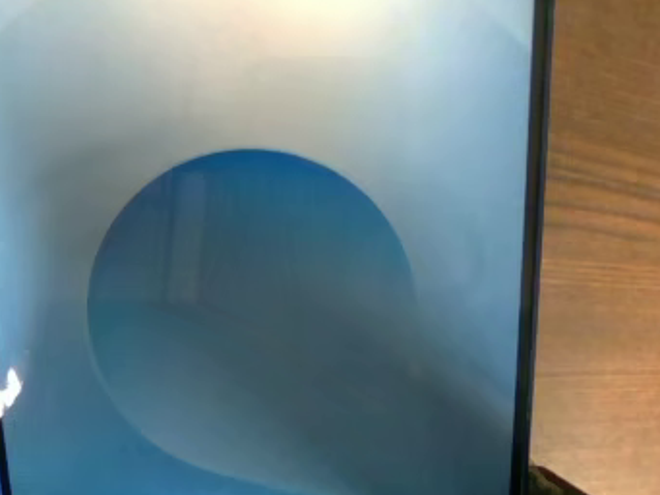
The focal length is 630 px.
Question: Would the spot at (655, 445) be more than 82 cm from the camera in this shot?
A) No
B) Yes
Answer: A)

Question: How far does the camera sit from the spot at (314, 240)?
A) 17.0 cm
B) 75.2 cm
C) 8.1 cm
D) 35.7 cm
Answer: C)

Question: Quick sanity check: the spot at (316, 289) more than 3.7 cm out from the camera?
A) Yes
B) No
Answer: A)

